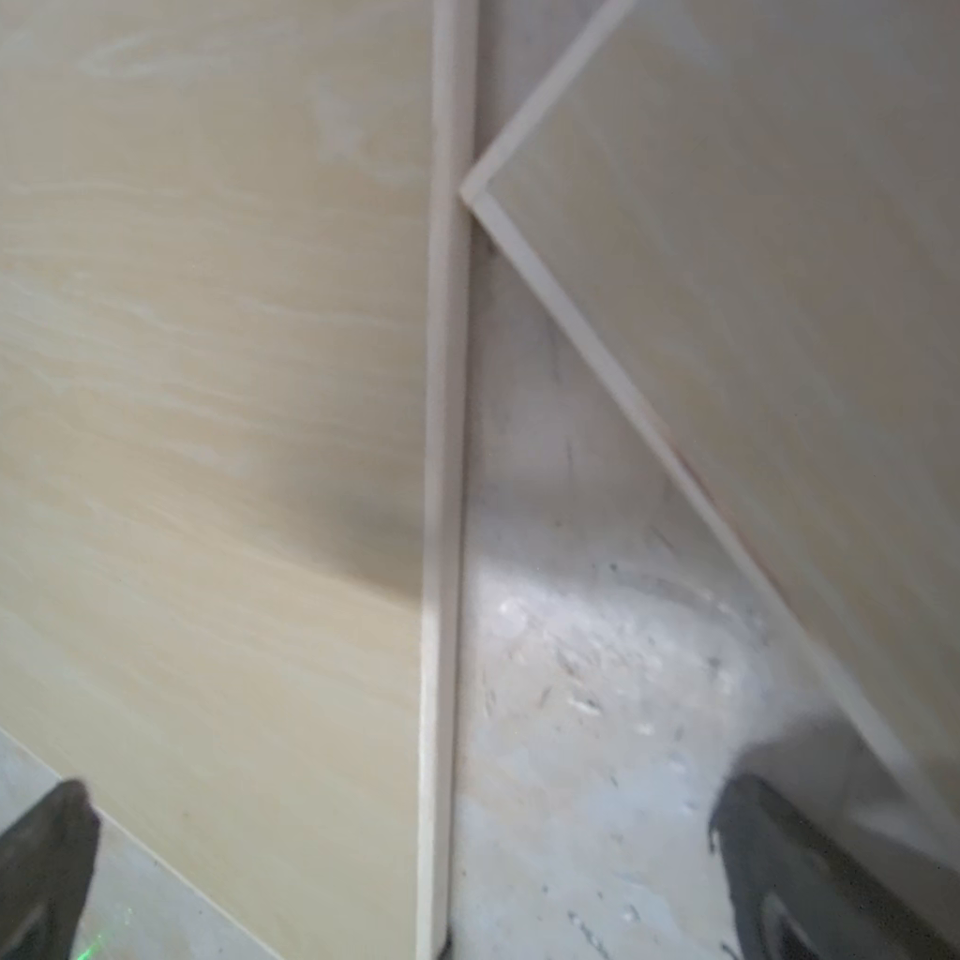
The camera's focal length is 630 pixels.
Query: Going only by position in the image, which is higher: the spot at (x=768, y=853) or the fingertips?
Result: the fingertips
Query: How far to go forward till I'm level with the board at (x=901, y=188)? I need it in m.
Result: 0.009 m
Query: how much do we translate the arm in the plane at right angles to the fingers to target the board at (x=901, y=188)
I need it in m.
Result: right: 0.052 m, then up: 0.079 m
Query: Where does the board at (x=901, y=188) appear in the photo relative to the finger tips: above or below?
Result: above
